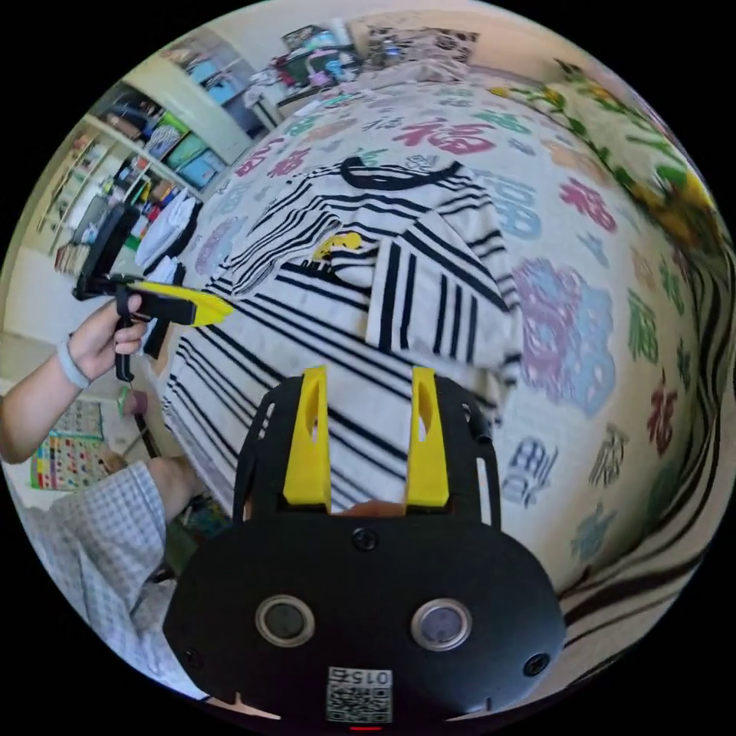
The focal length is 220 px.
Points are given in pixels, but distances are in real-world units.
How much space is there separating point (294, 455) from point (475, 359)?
0.754 ft

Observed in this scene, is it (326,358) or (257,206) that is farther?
(257,206)

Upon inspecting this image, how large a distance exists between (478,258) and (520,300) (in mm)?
81

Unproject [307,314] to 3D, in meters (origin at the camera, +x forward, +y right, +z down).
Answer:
(0.309, -0.094, -0.090)

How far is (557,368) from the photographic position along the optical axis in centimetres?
20.8

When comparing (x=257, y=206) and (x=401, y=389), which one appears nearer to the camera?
(x=401, y=389)

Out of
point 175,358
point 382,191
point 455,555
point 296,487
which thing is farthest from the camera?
point 175,358

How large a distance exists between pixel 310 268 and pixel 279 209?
242 millimetres

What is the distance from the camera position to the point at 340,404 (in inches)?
10.89

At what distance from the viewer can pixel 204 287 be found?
0.43m

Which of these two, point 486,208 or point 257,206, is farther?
point 257,206

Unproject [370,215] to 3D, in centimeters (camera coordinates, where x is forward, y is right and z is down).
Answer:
(30.8, 0.2, -26.8)

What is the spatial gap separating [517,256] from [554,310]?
0.301 ft

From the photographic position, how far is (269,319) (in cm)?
33.0

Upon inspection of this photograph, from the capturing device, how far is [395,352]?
267mm

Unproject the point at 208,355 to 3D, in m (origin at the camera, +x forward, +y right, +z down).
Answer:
(0.373, -0.332, -0.040)

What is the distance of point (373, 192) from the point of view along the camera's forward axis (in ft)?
1.03

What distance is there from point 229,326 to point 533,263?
1.718 feet

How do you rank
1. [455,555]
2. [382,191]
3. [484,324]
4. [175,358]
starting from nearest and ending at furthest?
[455,555]
[484,324]
[382,191]
[175,358]

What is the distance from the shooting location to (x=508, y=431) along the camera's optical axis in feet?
0.71

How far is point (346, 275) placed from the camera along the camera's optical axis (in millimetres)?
300

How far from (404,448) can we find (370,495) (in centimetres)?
7.6

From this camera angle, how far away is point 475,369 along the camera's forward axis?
235 millimetres
